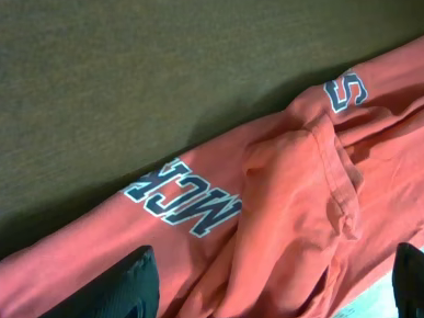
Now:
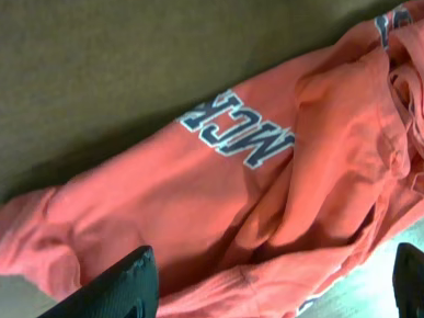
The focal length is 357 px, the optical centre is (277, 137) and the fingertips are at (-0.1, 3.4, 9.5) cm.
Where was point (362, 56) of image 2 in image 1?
[306, 123]
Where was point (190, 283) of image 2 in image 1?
out of view
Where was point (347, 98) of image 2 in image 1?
[292, 165]
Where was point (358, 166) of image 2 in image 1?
[306, 233]
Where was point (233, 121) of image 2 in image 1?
[181, 189]
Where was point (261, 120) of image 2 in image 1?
[209, 187]
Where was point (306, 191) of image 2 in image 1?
[251, 261]
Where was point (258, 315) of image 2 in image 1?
out of view
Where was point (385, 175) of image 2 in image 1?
[335, 241]
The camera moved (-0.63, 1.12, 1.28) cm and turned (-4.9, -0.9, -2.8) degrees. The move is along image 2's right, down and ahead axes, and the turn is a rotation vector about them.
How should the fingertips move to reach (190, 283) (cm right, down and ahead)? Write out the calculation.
Same point in image 1: out of view, so can't triangulate
Depth ≈ 24.2 cm
Right of the camera = (x - centre x) × depth / focal length = (190 - 277) × 24.2 / 357 = -5.9 cm
Down from the camera = (y - centre y) × depth / focal length = (283 - 137) × 24.2 / 357 = 9.9 cm
From the fingertips = (right, down, depth) - fingertips = (-5.9, 9.9, 24.2) - (-0.1, 3.4, 9.5) = (-5.8, 6.5, 14.7) cm
If I closed now, would that point be between the fingertips? no
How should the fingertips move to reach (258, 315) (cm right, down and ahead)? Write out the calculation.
Same point in image 1: out of view, so can't triangulate
Depth ≈ 25.3 cm
Right of the camera = (x - centre x) × depth / focal length = (258 - 277) × 25.3 / 357 = -1.3 cm
Down from the camera = (y - centre y) × depth / focal length = (315 - 137) × 25.3 / 357 = 12.6 cm
From the fingertips = (right, down, depth) - fingertips = (-1.3, 12.6, 25.3) - (-0.1, 3.4, 9.5) = (-1.2, 9.2, 15.8) cm
If I closed now, would that point be between the fingertips? no
